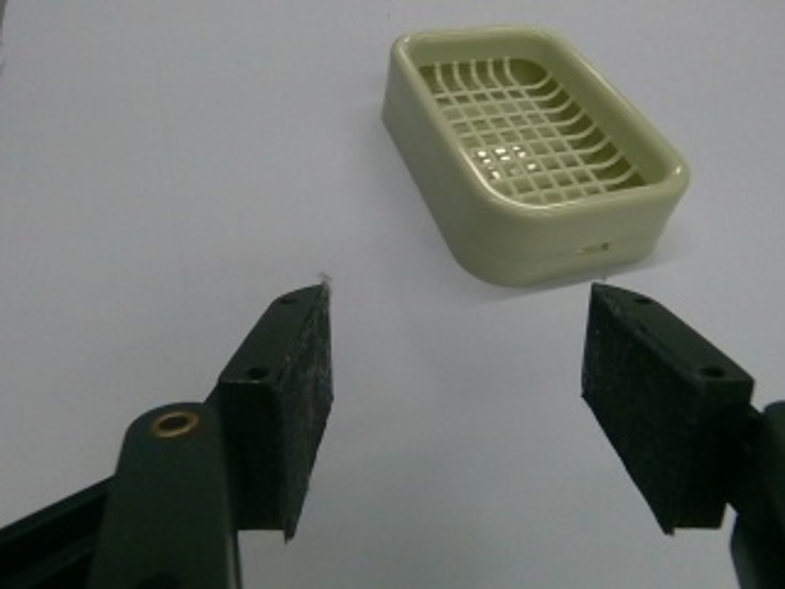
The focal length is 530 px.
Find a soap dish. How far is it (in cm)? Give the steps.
Pixel: (531, 153)
Opposite edges: (425, 198), (620, 95)
Apparent span = √((620 − 425)² + (198 − 95)²) = 221 px
Physical span ≈ 9.1 cm
Distance from the camera = focal length × physical span / apparent span = 530 × 9.1 / 221 = 21.8 cm
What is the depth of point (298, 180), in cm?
21.6
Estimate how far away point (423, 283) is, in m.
0.189
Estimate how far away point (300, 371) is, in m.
0.081
